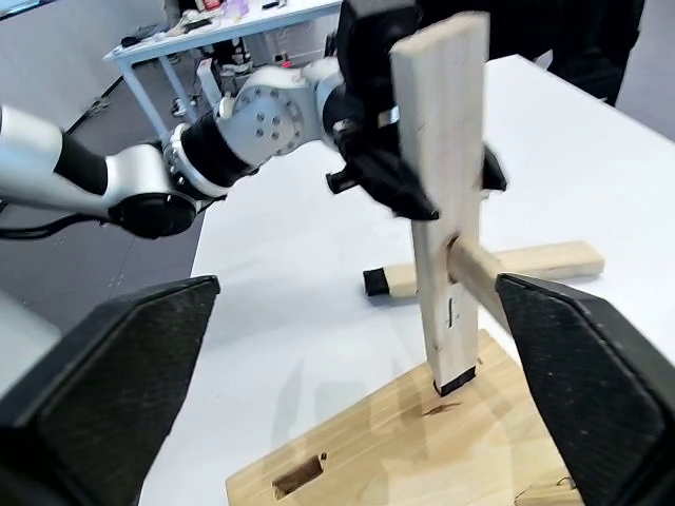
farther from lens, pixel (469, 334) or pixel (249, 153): Pixel (249, 153)
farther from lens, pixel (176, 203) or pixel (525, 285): Pixel (176, 203)
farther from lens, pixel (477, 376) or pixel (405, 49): Pixel (477, 376)
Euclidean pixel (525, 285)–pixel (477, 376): 206 mm
